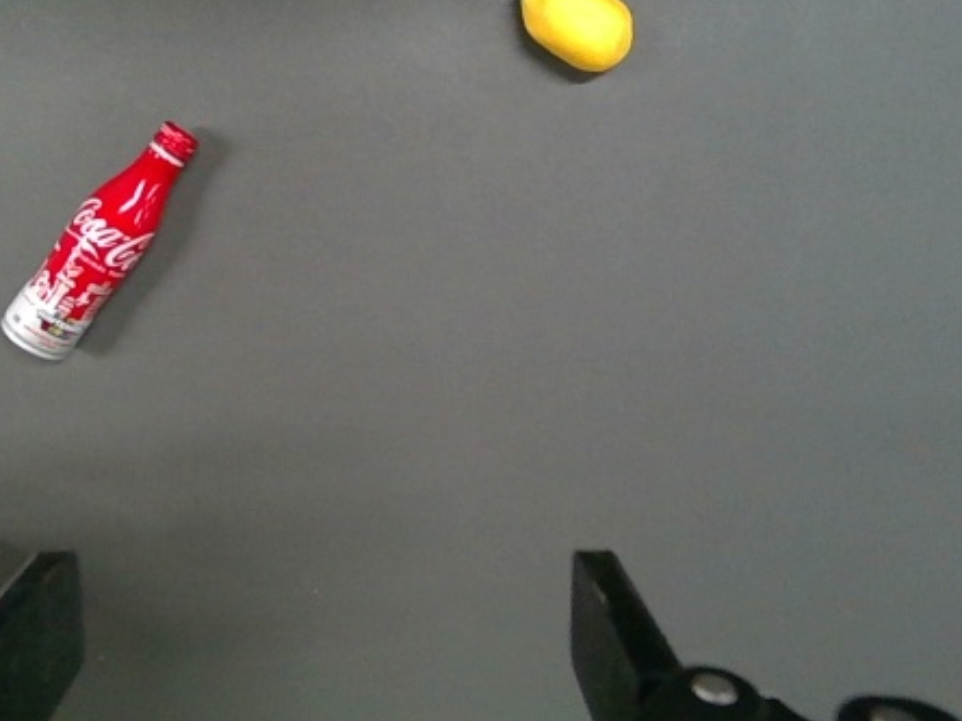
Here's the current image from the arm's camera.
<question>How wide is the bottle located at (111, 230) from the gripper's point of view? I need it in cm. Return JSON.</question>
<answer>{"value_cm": 5.1}</answer>
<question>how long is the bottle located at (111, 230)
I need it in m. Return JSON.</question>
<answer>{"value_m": 0.183}</answer>
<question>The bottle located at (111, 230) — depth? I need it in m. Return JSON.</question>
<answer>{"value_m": 0.552}</answer>
